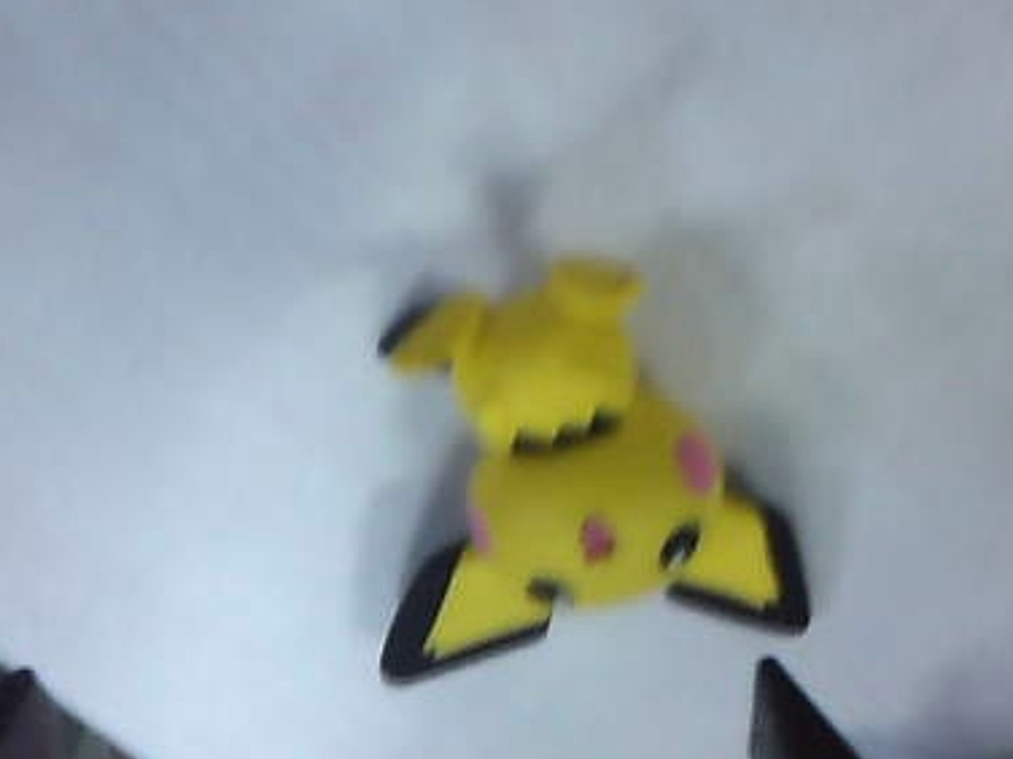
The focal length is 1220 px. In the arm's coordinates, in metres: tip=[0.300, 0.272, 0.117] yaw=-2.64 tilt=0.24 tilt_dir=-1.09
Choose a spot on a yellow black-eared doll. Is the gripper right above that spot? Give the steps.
Yellow black-eared doll: at (577, 464)
Spot straight below the gripper: (463, 330)
Offset right in the picture ≈ 0.015 m
Offset up in the picture ≈ -0.014 m
Picture right, in the arm's axes = (cos(yaw), sin(yaw)) = (cos(-2.64), sin(-2.64)) = (-0.877, -0.481)
Picture up, in the arm's axes = (-sin(yaw), cos(yaw)) = (0.481, -0.877)
Move = offset right × picture right + offset up × picture up = 0.015 × (-0.877, -0.481) + (-0.014) × (0.481, -0.877) = (-0.020, 0.005) m
New position = tip + move = (0.300, 0.272) + (-0.020, 0.005) = (0.280, 0.277) m
Length of the move = √((-0.020)² + 0.005²) = 0.021 m
Lined up (within 0.02 m)? 0.021 ≥ 0.02, so no
